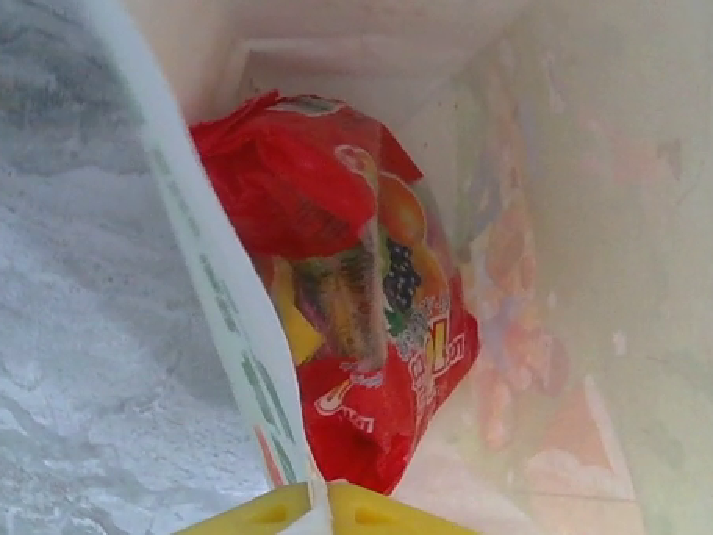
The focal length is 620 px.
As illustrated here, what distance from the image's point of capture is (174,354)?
32.6 centimetres

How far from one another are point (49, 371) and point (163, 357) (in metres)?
0.062

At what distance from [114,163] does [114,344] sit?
0.097 meters

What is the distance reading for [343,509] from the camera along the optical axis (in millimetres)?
79

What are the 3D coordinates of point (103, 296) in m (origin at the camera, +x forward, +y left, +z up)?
(0.320, 0.136, -0.016)

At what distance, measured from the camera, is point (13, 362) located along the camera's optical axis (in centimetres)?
31.4

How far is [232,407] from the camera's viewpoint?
33.2 cm

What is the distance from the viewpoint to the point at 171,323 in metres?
0.326

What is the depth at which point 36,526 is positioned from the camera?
319 millimetres

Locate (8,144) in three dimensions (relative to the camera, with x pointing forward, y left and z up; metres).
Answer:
(0.310, 0.183, 0.065)

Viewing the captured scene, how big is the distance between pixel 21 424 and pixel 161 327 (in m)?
0.093

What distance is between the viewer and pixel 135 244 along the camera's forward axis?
0.321m

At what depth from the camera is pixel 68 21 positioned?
31.2cm

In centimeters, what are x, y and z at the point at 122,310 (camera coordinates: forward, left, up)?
(32.2, 12.6, -2.3)

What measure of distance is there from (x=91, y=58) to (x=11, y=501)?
243mm

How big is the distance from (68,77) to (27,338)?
0.460ft

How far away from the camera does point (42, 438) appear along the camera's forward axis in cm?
31.8

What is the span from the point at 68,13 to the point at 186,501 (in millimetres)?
270
